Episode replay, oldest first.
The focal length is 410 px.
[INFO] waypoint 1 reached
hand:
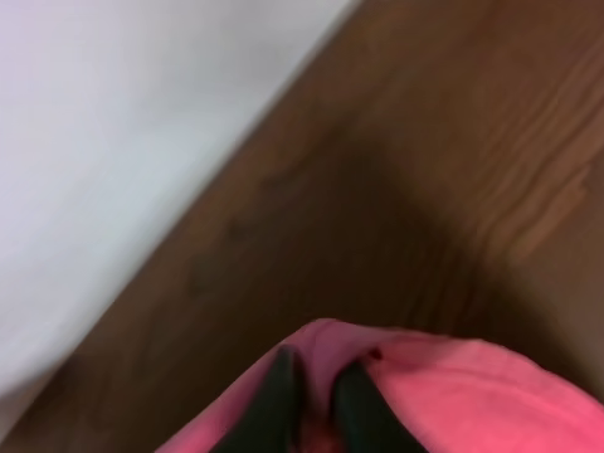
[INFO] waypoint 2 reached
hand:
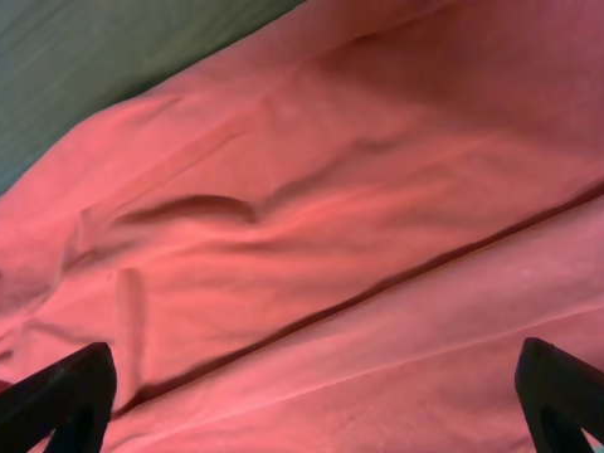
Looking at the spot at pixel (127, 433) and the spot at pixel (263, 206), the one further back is the spot at pixel (127, 433).
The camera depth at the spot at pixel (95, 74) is 0.260 m.
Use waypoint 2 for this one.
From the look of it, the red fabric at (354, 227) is 0.219 m from the camera.
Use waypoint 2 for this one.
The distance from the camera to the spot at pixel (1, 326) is 0.310 m.
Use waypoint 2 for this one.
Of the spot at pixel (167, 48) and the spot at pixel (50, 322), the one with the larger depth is the spot at pixel (50, 322).
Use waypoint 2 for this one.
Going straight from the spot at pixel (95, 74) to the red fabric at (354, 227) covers 0.191 m.
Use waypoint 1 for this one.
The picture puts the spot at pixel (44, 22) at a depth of 0.283 m.
